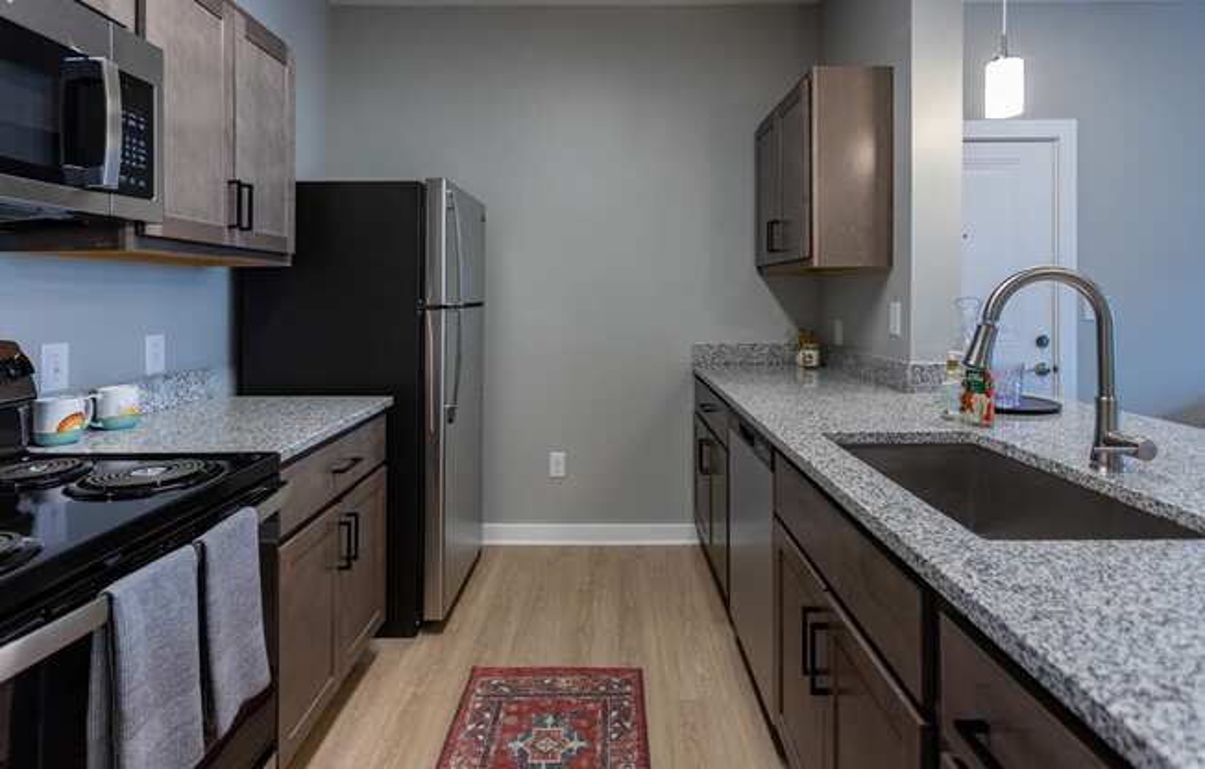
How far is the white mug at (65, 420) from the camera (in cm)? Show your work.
Edges: (32, 420), (91, 420)
True size ≈ 13.7 cm
Size in pixels = 91 - 32 = 59 px
Focal length ≈ 780 px
Depth = focal length * true size / size in pixels = 780 * 13.7 / 59 = 181.1 cm
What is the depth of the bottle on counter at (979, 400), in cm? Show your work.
Edges: (978, 367), (976, 424)
True size ≈ 14.1 cm
Size in pixels = sqrt((978 - 976)^2 + (424 - 367)^2) = 57 px
Depth = focal length * true size / size in pixels = 780 * 14.1 / 57 = 192.9 cm
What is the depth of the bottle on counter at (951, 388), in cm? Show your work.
Edges: (954, 349), (949, 419)
True size ≈ 20.1 cm
Size in pixels = sqrt((954 - 949)^2 + (419 - 349)^2) = 70 px
Depth = focal length * true size / size in pixels = 780 * 20.1 / 70 = 224.0 cm
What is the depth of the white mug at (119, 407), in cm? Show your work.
Edges: (93, 407), (142, 407)
True size ≈ 12.7 cm
Size in pixels = 142 - 93 = 49 px
Depth = focal length * true size / size in pixels = 780 * 12.7 / 49 = 202.2 cm
